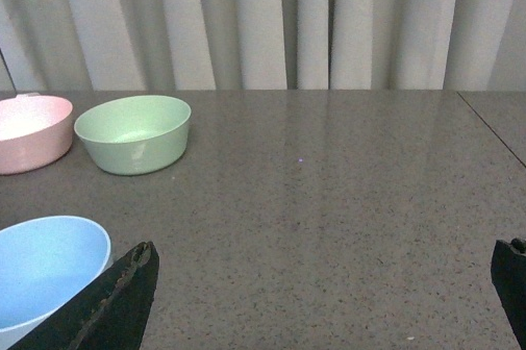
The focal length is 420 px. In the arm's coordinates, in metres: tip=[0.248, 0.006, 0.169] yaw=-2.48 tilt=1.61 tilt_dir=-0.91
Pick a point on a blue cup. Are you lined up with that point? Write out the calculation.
Blue cup: pixel (19, 278)
Spot straight below the gripper: below the picture
Offset right in the picture: about -0.159 m
Offset up in the picture: about 0.096 m
Picture right, in the arm's axes = (cos(yaw), sin(yaw)) = (cos(-2.48), sin(-2.48)) = (-0.789, -0.614)
Picture up, in the arm's axes = (-sin(yaw), cos(yaw)) = (0.614, -0.789)
Move = offset right * picture right + offset up * picture up = -0.159 * (-0.789, -0.614) + 0.096 * (0.614, -0.789) = (0.184, 0.022) m
Goal = tip + move = (0.248, 0.006) + (0.184, 0.022) = (0.432, 0.028) m
Distance to move = sqrt(0.184^2 + 0.022^2) = 0.185 m
Lined up (within 0.02 m)? 0.185 >= 0.02, so no
